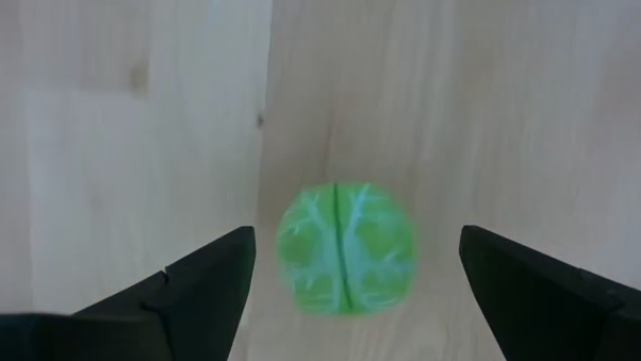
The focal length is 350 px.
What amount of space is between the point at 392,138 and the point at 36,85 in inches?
5.57

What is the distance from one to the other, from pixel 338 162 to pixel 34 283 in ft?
0.46

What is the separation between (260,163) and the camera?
14.3 cm

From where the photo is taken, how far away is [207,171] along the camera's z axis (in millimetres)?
143

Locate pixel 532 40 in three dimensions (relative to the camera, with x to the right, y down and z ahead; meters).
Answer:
(0.087, -0.057, 0.138)

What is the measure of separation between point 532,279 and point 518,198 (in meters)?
0.09

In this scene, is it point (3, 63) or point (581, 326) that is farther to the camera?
point (3, 63)

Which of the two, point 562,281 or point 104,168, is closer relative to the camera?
point 562,281

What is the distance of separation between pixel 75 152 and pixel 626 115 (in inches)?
9.11

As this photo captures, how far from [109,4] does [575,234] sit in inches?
8.55

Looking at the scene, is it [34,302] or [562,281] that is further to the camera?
[34,302]

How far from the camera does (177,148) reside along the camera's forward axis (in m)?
0.14

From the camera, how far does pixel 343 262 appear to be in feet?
0.39

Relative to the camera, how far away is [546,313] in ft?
0.23

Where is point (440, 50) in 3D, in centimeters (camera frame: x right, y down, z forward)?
(4.8, -5.2, 13.8)

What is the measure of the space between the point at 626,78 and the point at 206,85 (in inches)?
6.89

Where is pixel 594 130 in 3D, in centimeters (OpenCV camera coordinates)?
(11.9, -2.2, 14.5)

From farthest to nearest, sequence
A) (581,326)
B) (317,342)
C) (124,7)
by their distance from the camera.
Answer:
1. (317,342)
2. (124,7)
3. (581,326)

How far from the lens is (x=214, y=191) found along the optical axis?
5.67 inches

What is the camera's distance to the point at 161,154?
5.56 inches

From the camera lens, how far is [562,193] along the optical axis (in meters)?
0.15

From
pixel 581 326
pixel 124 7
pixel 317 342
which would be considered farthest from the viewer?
pixel 317 342

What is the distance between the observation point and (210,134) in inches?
5.53
